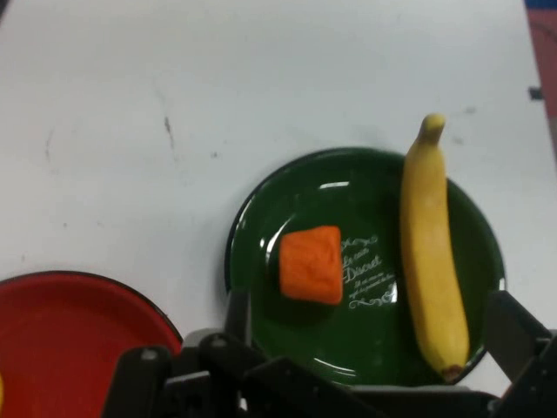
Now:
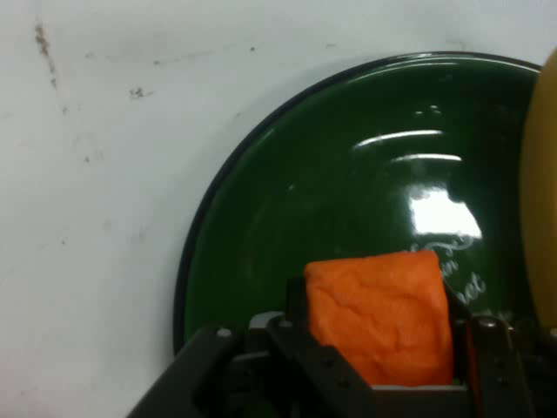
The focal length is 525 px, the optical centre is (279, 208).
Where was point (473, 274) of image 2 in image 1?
[376, 255]
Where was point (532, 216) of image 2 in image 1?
[401, 223]
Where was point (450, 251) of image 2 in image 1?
[366, 243]
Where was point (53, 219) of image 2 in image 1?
[165, 211]
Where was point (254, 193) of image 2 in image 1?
[269, 204]
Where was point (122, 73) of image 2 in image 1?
[207, 144]
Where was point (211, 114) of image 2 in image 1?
[251, 168]
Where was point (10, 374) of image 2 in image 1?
[135, 283]
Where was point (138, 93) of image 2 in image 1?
[214, 155]
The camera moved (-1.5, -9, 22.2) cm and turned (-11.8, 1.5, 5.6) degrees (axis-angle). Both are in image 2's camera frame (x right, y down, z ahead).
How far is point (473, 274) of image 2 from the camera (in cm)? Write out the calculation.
In image 1: (376, 255)
Lens distortion: small
Corrected for the turn = (376, 255) rotated by (11.8, -1.5, -5.6) degrees = (361, 138)
Shift in y = 138 - 274 = -136 px
Pixels from centre = 138 - 208 = -70 px
Depth = (focal length * move down - pixels from centre * move ahead) / shift = (525 * (-9) - (-70) * 22.2) / (-136) = (-4725 - (-1554)) / (-136) = -3171 / (-136) = 23.3 cm
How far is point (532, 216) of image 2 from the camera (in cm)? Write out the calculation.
In image 1: (401, 223)
Lens distortion: small
Corrected for the turn = (401, 223) rotated by (11.8, -1.5, -5.6) degrees = (384, 103)
Shift in x = 384 - 532 = -148 px
Pixels from centre = 384 - 279 = 105 px
Depth = (focal length * move right - pixels from centre * move ahead) / shift = (525 * (-1.5) - 105 * 22.2) / (-148) = (-787.5 - 2331) / (-148) = -3118.5 / (-148) = 21.1 cm
